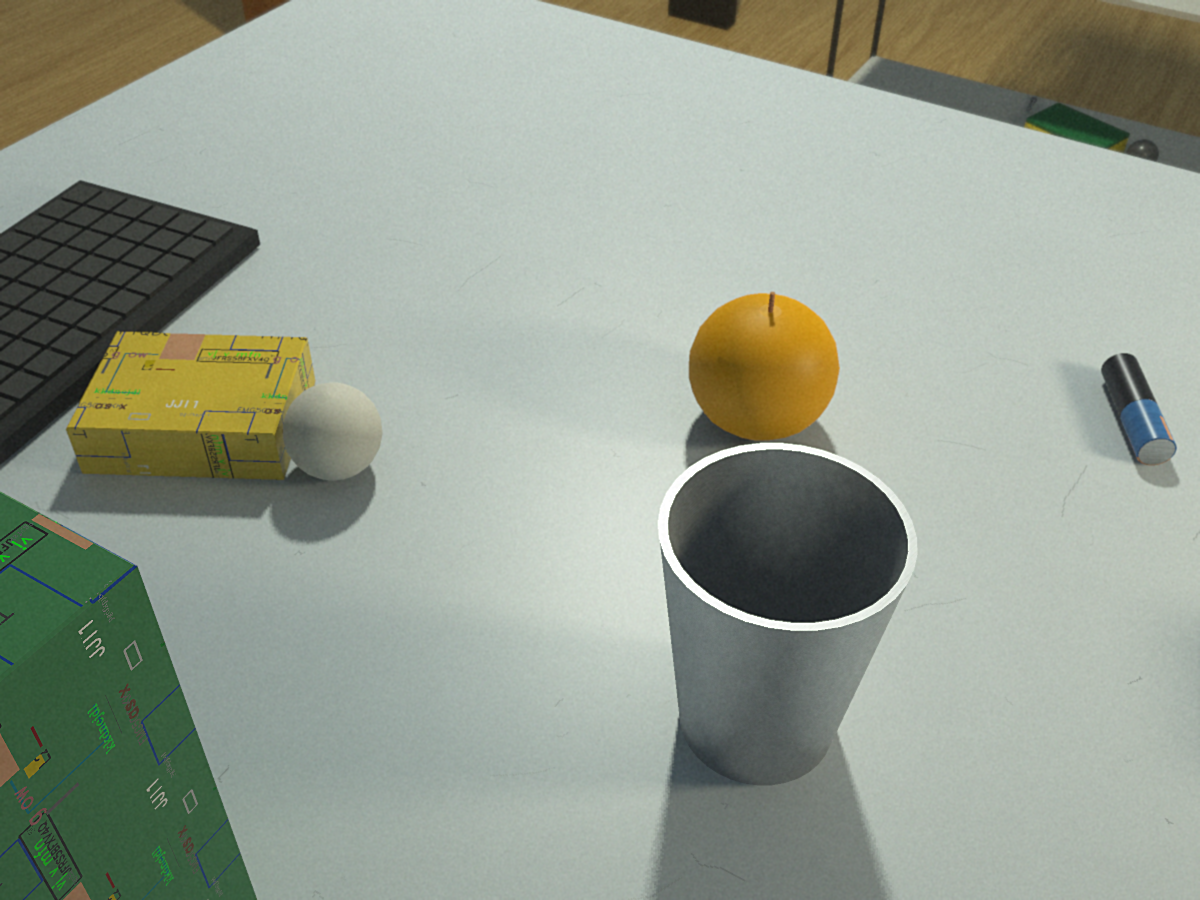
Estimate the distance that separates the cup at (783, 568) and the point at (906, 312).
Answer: 263 mm
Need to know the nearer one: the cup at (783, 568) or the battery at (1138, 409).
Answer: the cup
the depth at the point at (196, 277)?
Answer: 679 mm
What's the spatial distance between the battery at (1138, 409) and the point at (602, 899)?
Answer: 357 mm
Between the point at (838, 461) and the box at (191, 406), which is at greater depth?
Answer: the box at (191, 406)
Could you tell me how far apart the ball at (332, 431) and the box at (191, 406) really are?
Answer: 75 mm
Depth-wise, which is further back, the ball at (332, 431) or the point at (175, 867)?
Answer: the ball at (332, 431)
